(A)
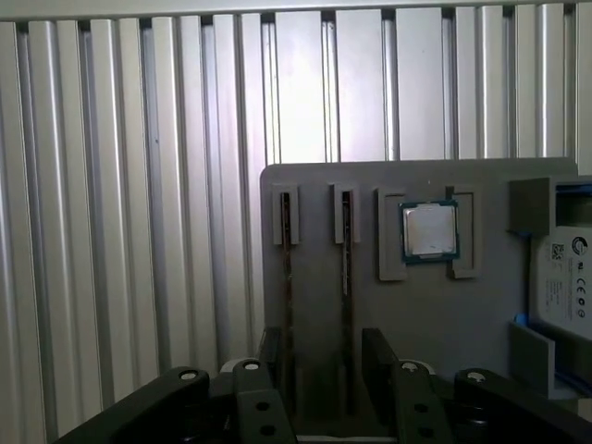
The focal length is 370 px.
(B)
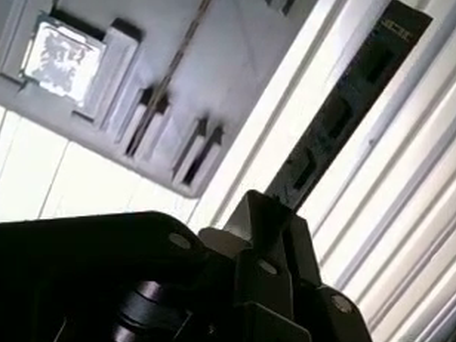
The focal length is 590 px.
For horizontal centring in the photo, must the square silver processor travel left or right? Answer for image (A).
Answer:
left
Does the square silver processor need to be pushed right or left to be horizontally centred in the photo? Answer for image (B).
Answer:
right
